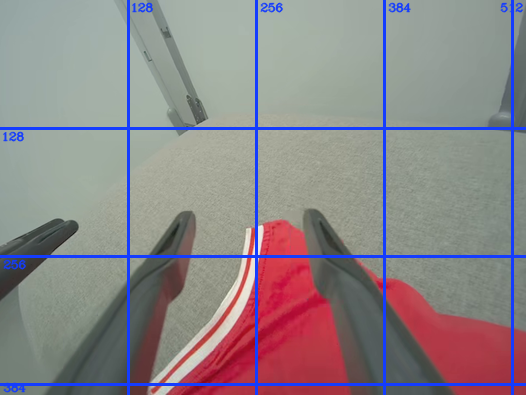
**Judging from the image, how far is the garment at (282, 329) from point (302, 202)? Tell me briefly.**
I'd say 13.8 centimetres.

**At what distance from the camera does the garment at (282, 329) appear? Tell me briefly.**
I'd estimate 18.3 centimetres.

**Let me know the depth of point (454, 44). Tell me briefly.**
Depth: 50.8 centimetres.

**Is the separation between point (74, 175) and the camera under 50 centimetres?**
nope

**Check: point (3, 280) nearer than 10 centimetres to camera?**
nope

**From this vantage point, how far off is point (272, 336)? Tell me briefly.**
About 18.2 centimetres.

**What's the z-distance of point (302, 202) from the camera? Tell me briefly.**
I'd estimate 28.9 centimetres.

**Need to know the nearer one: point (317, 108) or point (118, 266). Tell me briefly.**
The closer one is point (118, 266).

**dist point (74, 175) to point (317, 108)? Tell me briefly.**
About 81.9 centimetres apart.

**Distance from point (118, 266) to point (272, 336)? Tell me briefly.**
That's roughly 21.1 centimetres.

